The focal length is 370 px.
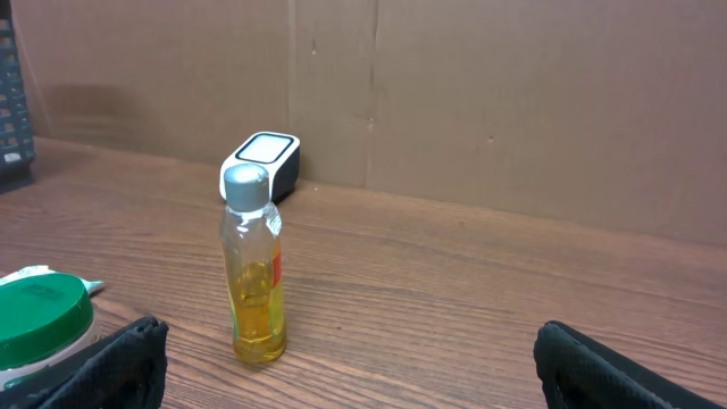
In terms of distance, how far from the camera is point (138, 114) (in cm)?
74.5

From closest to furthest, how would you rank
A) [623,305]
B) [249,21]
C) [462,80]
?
[623,305]
[462,80]
[249,21]

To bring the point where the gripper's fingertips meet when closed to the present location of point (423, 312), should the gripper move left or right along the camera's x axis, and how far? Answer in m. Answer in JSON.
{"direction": "right", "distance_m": 0.064}

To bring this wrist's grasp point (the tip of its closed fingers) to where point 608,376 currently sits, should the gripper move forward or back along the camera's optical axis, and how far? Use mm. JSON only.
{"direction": "back", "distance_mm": 26}

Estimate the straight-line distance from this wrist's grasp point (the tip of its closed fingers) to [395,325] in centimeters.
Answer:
27.8

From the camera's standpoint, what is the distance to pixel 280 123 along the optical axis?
25.98 inches

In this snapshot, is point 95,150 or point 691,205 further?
point 95,150

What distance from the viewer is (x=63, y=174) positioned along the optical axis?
0.638 m

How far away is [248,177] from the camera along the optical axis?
9.98 inches

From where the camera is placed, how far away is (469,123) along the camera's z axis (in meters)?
0.570

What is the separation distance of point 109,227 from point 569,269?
1.973ft

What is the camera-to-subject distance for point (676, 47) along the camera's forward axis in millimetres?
466

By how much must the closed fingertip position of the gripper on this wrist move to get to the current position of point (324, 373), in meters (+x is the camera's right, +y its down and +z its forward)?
(-0.029, 0.106, 0.209)

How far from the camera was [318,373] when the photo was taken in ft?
0.995

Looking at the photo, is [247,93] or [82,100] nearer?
[247,93]

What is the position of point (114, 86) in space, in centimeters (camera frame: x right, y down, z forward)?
(-49.7, -23.4, 73.8)

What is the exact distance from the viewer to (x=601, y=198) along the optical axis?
559 mm

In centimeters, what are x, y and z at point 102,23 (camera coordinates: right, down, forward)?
(-48.7, -34.0, 69.0)

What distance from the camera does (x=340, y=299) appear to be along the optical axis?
387 millimetres

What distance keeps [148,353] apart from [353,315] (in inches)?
11.57

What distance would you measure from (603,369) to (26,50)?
107.7 cm

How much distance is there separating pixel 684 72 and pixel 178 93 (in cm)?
79.9

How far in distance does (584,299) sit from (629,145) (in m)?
0.257

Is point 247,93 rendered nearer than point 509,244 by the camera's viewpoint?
No

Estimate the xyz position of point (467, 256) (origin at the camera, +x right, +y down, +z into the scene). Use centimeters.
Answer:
(13.9, 6.9, 47.8)

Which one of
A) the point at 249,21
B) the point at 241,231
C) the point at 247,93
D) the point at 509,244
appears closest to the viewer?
the point at 241,231

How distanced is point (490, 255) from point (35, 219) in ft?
2.009
